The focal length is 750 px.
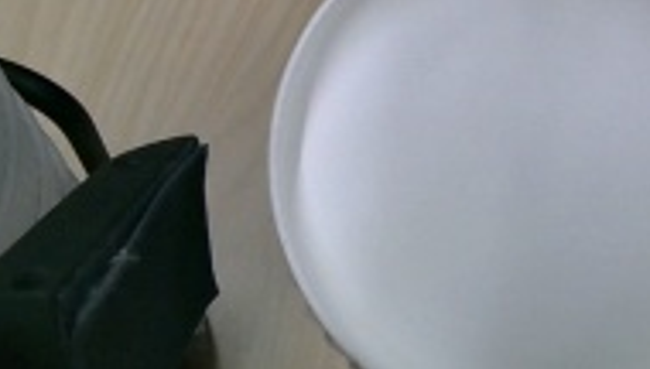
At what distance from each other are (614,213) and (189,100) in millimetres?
254

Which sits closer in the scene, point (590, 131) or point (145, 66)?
point (590, 131)

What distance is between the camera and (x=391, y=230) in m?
0.081

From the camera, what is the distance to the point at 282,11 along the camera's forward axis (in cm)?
33.2

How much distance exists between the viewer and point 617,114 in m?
0.074

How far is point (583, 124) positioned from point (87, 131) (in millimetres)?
127

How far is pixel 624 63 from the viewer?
0.074 metres

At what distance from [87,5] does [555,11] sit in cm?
29.3

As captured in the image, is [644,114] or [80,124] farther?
[80,124]

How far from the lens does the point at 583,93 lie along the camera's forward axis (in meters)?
0.075

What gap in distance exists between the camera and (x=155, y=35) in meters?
0.325

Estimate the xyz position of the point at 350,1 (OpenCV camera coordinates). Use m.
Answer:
(0.003, -0.019, 0.078)

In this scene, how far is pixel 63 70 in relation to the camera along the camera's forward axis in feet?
1.038

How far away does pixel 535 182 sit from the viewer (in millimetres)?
76

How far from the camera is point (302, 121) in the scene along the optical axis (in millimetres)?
81

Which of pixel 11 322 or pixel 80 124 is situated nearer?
pixel 11 322

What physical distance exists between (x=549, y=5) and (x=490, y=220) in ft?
0.077

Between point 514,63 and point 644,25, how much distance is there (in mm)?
14

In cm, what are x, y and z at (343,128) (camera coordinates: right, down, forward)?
(0.2, -0.6, 8.0)

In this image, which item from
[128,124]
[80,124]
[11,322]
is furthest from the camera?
[128,124]

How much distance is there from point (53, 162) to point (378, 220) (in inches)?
3.43

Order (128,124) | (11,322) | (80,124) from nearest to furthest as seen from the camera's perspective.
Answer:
(11,322)
(80,124)
(128,124)

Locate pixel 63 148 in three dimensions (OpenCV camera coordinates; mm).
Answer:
(-99, -15, 298)
